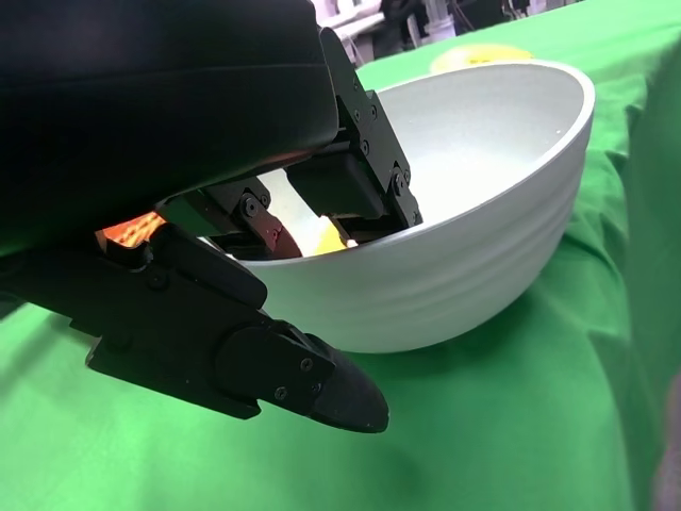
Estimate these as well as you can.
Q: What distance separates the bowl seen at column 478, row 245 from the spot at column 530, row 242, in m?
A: About 0.03 m apart.
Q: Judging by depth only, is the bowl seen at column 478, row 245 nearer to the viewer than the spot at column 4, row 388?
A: yes
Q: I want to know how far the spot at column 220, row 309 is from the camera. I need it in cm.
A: Its depth is about 8 cm.
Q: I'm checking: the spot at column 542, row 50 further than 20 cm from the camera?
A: yes
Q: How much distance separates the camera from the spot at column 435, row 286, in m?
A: Looks like 0.13 m.
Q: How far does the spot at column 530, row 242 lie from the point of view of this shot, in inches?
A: It's roughly 6 in from the lens.
